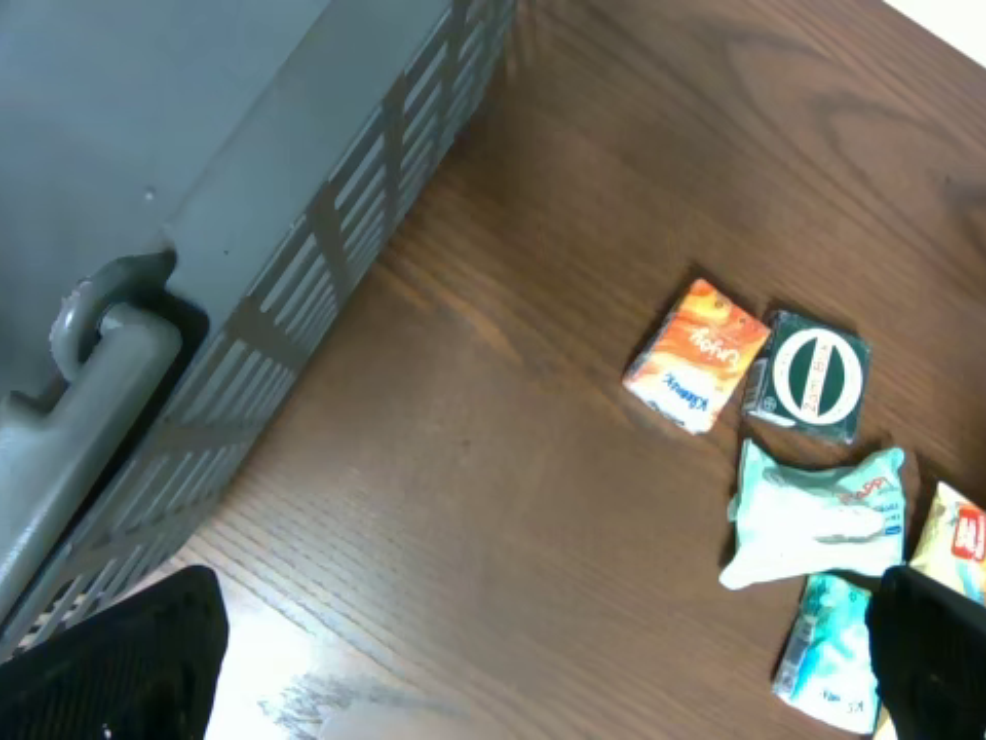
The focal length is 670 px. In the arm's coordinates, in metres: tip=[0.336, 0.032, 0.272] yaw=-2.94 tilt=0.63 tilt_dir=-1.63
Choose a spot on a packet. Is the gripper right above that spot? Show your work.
Packet: at (820, 516)
Going straight down, the gripper lands at: (442, 507)
Error right in the image ≈ 0.205 m
Error up in the image ≈ -0.003 m
Image right, in the arm's axes = (cos(yaw), sin(yaw)) = (cos(-2.94), sin(-2.94)) = (-0.980, -0.200)
Image up, in the arm's axes = (-sin(yaw), cos(yaw)) = (0.200, -0.980)
Move = error right × image right + error up × image up = 0.205 × (-0.980, -0.200) + (-0.003) × (0.200, -0.980) = (-0.201, -0.038) m
Goal = tip + move = (0.336, 0.032) + (-0.201, -0.038) = (0.135, -0.006) m
Distance to move = √((-0.201)² + (-0.038)²) = 0.205 m
Lined up (within 0.02 m)? 0.205 ≥ 0.02, so no
